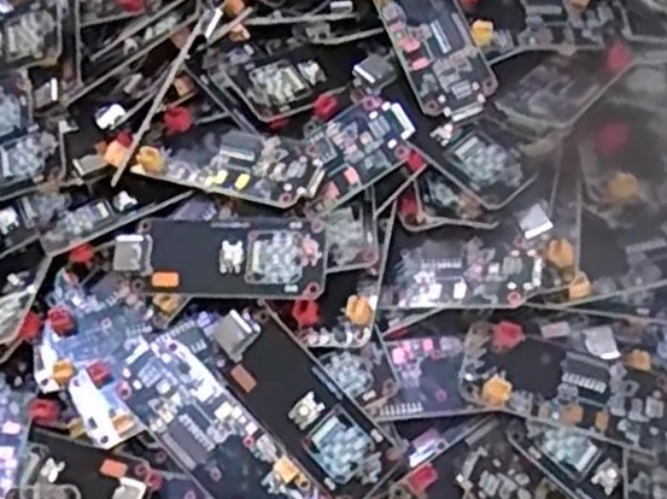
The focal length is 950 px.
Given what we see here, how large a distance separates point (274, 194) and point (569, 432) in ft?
0.28

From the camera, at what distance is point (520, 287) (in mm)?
216

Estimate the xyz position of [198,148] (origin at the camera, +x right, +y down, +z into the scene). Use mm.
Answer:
(-34, -25, 237)

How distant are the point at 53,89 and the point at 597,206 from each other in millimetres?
150

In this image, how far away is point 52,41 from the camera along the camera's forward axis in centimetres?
26.7

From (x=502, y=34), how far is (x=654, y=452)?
0.355 ft

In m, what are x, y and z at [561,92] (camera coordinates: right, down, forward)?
(0.056, -0.039, 0.232)

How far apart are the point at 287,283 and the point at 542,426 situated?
0.216ft

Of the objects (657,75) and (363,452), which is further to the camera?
(657,75)

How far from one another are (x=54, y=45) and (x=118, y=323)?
0.09 metres

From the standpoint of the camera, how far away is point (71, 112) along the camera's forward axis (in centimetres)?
26.5

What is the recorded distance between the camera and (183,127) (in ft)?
0.79

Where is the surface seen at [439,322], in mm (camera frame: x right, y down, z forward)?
(26, 18, 231)

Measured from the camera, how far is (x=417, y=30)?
0.788 feet

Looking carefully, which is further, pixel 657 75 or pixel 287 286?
pixel 657 75

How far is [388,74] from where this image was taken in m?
0.24

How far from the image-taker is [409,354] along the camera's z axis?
0.742ft

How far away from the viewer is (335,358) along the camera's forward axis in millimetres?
221

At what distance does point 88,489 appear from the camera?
0.21 metres

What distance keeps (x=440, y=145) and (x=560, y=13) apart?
54 millimetres
